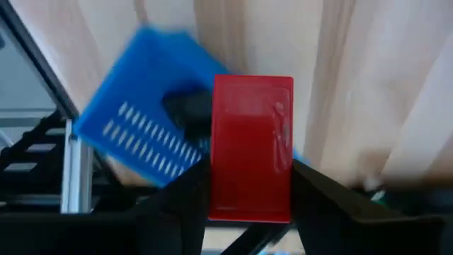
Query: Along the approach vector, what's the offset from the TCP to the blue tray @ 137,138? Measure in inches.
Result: 3.9 in.
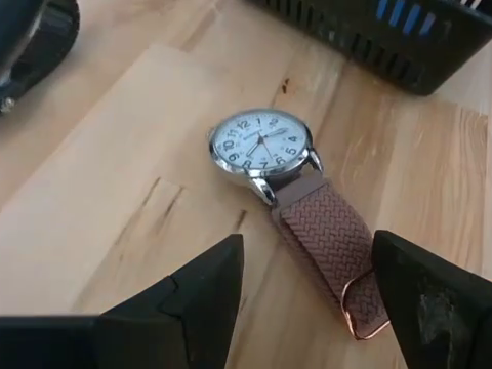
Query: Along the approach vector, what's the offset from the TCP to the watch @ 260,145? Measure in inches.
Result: 1.0 in.
